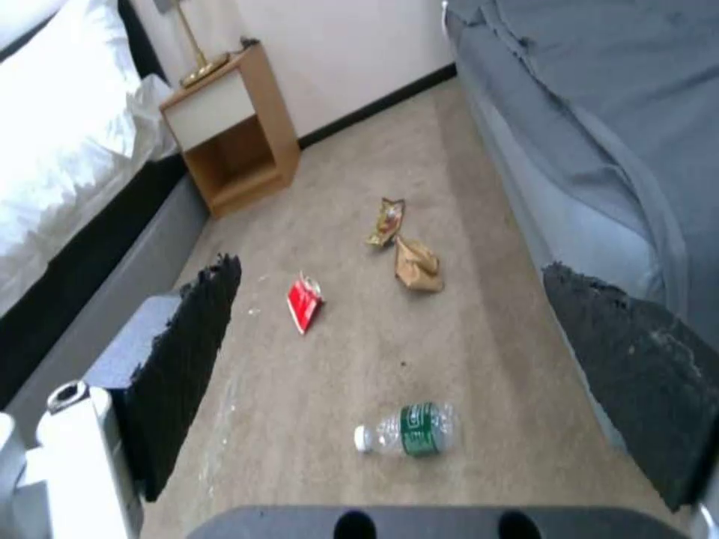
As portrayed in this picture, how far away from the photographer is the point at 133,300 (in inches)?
49.77

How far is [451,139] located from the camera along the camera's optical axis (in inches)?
52.12

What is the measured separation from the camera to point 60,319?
3.443 feet

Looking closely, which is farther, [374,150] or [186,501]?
[374,150]

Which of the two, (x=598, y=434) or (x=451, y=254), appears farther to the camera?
(x=451, y=254)

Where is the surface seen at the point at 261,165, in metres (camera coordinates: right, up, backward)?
(-0.484, 0.385, -1.781)

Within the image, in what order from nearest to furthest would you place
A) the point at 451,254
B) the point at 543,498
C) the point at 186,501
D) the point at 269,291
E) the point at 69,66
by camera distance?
the point at 543,498 < the point at 186,501 < the point at 451,254 < the point at 269,291 < the point at 69,66

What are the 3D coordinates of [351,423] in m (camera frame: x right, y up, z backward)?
(-0.017, -0.228, -0.726)

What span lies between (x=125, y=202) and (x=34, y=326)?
48.3cm

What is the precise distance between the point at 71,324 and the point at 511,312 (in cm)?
121.2

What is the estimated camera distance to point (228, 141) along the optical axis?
6.189ft

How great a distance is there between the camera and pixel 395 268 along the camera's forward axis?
0.950 metres

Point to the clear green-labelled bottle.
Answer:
[408, 430]

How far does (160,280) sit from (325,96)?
3.225ft

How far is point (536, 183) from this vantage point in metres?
0.496

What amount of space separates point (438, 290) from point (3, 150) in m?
1.265

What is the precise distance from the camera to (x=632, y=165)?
1.188 ft

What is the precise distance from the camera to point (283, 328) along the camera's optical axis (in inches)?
39.49
